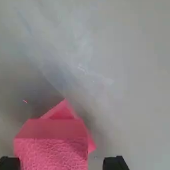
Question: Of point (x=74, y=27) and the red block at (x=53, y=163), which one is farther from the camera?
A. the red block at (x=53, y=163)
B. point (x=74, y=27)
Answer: B.

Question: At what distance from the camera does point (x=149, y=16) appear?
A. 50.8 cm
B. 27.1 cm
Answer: B.

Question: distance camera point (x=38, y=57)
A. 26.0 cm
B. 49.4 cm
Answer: A.

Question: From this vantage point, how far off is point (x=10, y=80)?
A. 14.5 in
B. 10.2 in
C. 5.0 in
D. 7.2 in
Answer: B.

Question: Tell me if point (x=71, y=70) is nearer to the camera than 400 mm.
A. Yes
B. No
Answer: A.

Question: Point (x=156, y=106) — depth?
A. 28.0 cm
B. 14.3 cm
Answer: A.

